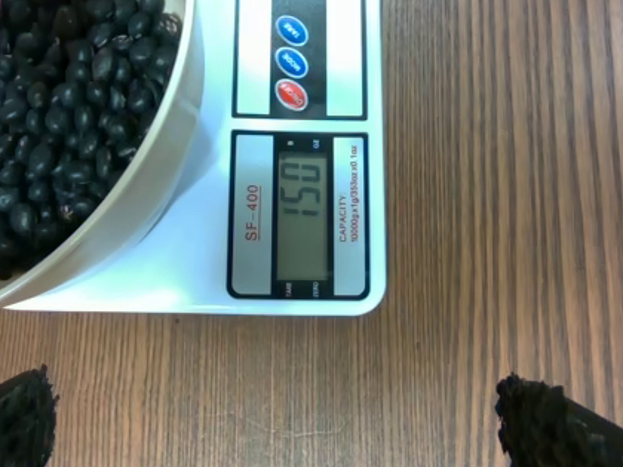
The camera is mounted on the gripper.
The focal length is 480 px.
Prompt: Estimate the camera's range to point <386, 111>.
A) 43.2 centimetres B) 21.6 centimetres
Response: B

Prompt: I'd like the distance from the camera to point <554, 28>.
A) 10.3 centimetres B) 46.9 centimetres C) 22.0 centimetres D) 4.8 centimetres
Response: C

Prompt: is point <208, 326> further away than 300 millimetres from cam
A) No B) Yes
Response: A

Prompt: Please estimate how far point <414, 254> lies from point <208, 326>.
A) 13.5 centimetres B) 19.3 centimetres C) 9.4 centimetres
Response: C

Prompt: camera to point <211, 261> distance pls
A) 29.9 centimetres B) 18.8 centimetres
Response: B

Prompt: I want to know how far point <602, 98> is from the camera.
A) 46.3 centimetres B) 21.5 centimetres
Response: B

